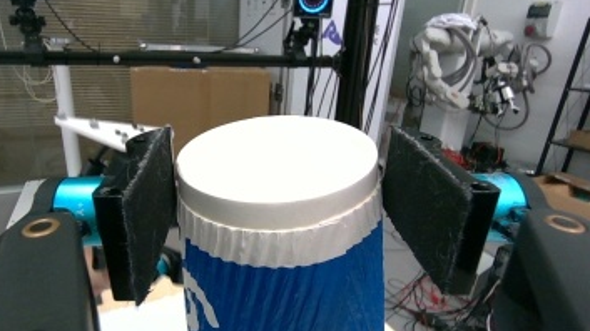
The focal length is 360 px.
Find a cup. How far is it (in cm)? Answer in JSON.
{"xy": [281, 249], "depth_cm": 8.0}
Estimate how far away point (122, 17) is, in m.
2.155
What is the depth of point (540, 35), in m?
2.705
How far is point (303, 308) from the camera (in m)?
0.084
